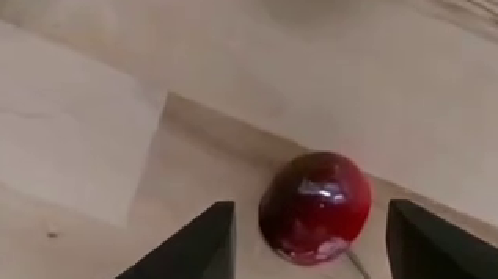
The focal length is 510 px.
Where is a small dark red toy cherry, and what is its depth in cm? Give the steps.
Pixel: (314, 206)
Edges: (274, 249), (357, 167)
Size in pixels = √((357 - 274)² + (249 - 167)²) = 117 px
Real size ≈ 2.4 cm
Distance from the camera = focal length · real size / size in pixels = 510 · 2.4 / 117 = 10.5 cm
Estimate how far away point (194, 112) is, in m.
0.111
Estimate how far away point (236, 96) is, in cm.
10.7
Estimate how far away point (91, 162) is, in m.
0.121
